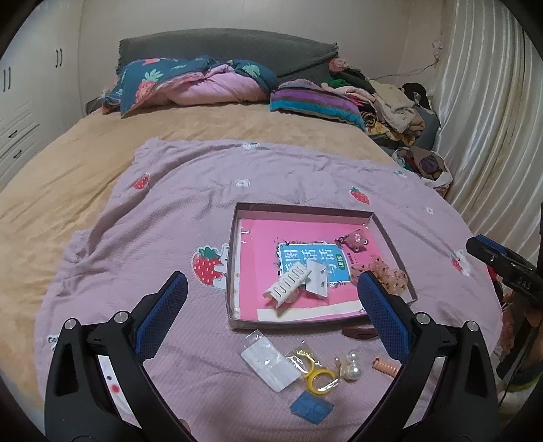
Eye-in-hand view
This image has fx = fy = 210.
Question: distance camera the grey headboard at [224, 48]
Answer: Roughly 1384 mm

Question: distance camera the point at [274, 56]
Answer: Roughly 1499 mm

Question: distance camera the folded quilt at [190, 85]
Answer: Roughly 942 mm

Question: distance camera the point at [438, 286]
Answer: Roughly 327 mm

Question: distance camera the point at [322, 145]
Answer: Roughly 787 mm

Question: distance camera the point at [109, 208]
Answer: Roughly 319 mm

